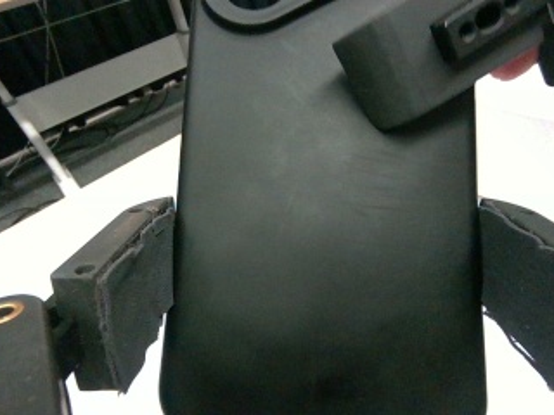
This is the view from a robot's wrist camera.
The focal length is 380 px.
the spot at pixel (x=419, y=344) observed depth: 0.082 m
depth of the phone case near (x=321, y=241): 0.087 m
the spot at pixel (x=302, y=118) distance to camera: 0.090 m
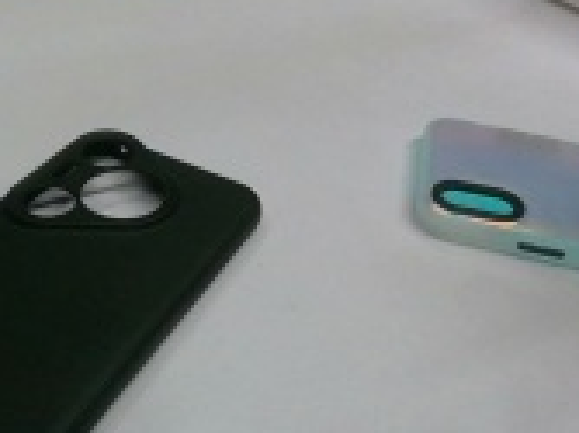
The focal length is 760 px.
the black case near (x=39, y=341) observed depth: 0.201 m
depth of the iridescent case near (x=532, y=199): 0.295 m
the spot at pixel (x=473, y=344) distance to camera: 0.241 m
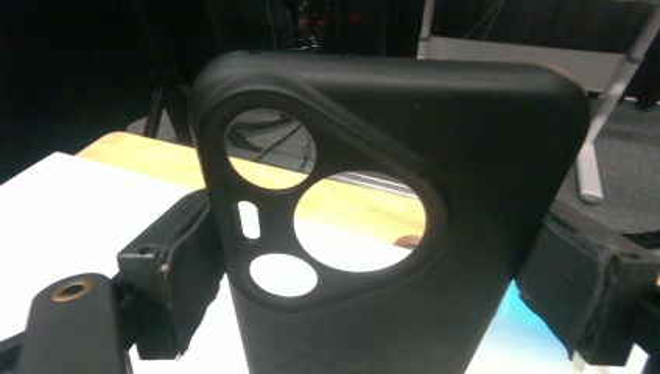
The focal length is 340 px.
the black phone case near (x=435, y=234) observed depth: 0.075 m
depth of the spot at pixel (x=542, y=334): 0.291 m
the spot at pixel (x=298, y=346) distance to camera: 0.093 m
